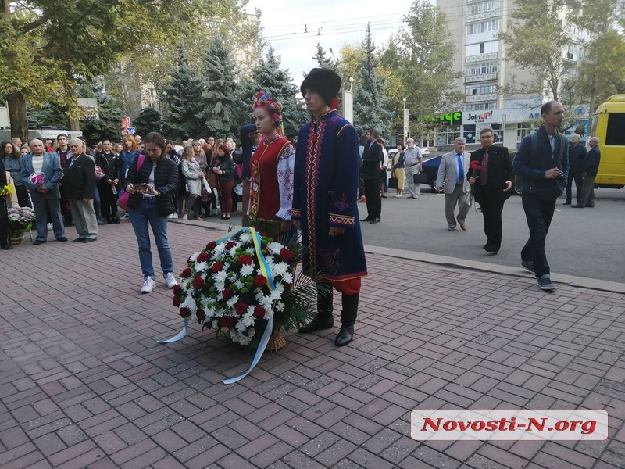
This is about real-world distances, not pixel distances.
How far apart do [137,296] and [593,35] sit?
2986cm

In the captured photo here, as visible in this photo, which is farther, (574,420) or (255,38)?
(255,38)

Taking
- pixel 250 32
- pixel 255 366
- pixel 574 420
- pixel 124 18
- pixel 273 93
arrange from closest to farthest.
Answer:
pixel 574 420, pixel 255 366, pixel 124 18, pixel 273 93, pixel 250 32

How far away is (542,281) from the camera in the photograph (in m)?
5.66

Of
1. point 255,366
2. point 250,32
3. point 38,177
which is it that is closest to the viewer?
point 255,366

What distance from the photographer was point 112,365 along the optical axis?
4035 mm

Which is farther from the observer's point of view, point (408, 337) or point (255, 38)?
point (255, 38)

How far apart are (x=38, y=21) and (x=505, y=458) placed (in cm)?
1733

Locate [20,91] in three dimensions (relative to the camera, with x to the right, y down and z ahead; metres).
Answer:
(-8.44, -4.12, 14.74)

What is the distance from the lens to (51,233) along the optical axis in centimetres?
1119

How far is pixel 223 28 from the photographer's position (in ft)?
140

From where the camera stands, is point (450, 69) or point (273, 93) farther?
point (450, 69)

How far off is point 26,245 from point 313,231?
304 inches

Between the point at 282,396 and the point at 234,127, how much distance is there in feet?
93.3

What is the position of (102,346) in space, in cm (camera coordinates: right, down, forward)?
(-182, 97, 442)

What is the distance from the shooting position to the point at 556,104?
566 centimetres

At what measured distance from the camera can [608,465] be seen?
8.60 ft

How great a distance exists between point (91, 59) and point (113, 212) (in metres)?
6.70

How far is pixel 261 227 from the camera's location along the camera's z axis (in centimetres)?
473

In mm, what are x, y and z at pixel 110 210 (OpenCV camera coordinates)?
(-4892, -577, 12344)

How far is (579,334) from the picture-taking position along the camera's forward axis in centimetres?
436

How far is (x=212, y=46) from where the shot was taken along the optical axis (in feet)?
95.4

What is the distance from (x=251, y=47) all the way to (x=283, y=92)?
2218 cm
